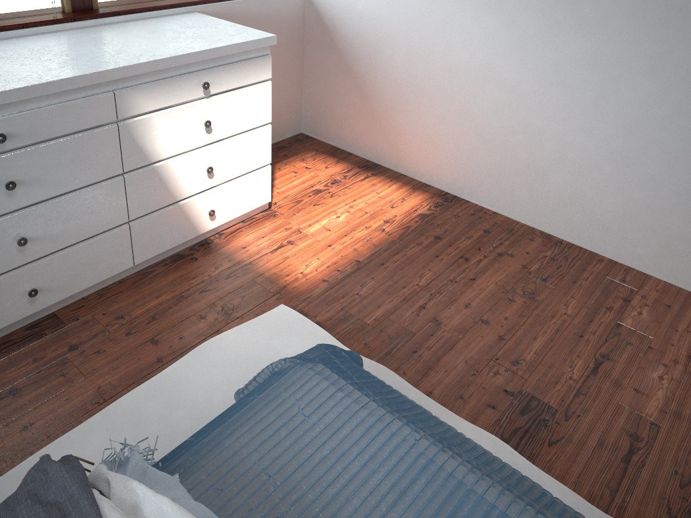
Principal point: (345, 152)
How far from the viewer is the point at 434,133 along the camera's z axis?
315cm

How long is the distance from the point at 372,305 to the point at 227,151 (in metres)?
0.90

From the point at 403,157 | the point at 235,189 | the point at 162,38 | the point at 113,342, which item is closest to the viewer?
the point at 113,342

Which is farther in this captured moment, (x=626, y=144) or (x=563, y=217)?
(x=563, y=217)

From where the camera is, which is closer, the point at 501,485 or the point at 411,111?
the point at 501,485

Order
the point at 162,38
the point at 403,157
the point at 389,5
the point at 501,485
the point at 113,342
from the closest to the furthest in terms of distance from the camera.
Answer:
the point at 501,485
the point at 113,342
the point at 162,38
the point at 389,5
the point at 403,157

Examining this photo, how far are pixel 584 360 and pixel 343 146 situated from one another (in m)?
1.92

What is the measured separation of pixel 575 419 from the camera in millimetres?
1874

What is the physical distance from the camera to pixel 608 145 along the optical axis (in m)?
2.57

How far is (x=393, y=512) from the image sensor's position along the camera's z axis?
1.25 m

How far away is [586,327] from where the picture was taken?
2.27 meters

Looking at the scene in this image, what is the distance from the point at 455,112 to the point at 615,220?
0.91 meters

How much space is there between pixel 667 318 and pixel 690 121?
0.79 m

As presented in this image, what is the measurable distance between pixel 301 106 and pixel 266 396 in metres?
2.42

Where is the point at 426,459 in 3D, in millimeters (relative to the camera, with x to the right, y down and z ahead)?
(190, 717, 1373)

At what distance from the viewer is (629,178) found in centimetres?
255

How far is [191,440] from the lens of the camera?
55.6 inches

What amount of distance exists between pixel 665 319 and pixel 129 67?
2.27 meters

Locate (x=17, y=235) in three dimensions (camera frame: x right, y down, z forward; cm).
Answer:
(-108, 27, 195)

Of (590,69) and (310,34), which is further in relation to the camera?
(310,34)

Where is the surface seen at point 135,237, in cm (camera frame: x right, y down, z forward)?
(-83, 34, 233)

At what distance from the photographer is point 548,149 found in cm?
275

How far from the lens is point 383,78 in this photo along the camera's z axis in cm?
327
